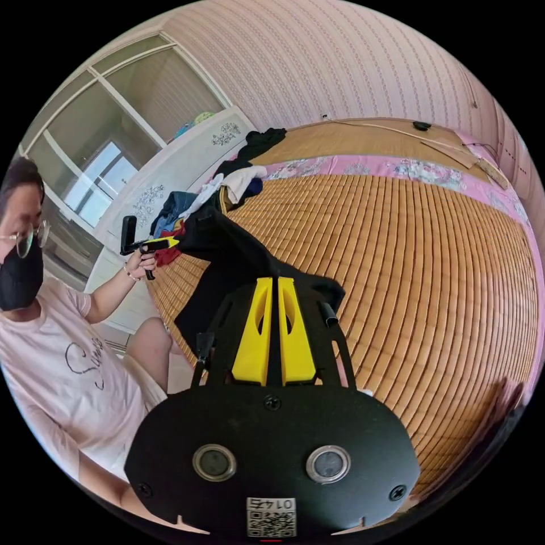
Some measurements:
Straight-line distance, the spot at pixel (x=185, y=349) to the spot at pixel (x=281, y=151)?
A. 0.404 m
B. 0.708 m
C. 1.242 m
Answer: C
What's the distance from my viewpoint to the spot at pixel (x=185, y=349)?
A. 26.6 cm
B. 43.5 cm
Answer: B
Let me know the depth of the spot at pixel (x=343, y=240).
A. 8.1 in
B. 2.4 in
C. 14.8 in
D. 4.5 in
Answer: C
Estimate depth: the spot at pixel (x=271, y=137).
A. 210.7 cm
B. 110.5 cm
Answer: B
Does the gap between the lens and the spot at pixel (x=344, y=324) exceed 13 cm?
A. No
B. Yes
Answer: B
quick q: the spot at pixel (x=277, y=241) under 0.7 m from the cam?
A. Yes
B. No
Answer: A
